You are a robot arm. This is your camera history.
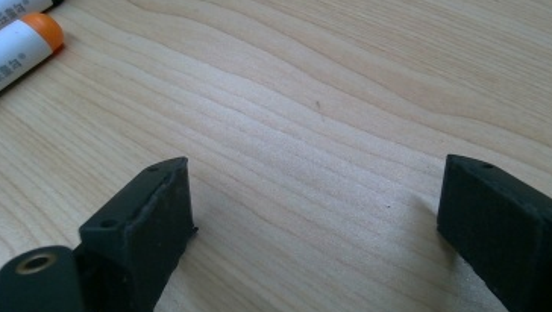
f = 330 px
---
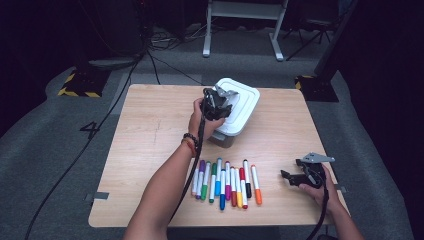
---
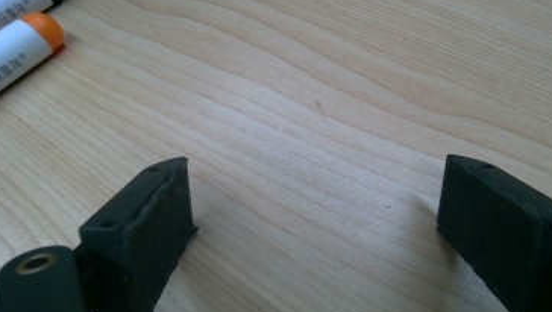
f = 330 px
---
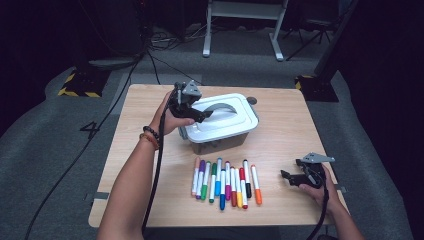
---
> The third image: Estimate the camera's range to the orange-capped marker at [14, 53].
126mm
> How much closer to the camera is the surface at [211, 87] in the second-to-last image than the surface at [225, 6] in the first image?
23mm
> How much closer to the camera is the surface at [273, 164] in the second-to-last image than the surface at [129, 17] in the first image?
38mm
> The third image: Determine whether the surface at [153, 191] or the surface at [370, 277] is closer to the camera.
the surface at [153, 191]
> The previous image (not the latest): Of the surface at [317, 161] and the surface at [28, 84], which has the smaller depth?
the surface at [317, 161]
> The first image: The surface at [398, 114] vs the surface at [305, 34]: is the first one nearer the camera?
yep
